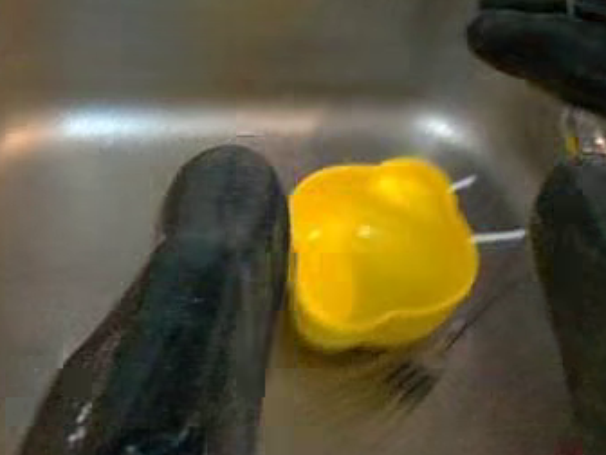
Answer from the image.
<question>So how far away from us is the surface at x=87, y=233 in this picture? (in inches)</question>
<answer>The surface at x=87, y=233 sits about 15.5 in away.</answer>
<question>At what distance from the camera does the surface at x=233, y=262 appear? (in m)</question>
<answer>That's 0.078 m.</answer>
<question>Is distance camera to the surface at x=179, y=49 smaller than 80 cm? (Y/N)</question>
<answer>Y.</answer>
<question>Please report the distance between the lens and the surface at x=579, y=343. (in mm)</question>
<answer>The surface at x=579, y=343 sits about 84 mm away.</answer>
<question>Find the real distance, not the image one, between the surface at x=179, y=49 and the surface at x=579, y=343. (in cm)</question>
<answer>Looks like 37.4 cm.</answer>
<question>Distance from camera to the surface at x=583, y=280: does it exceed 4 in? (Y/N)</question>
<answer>N.</answer>
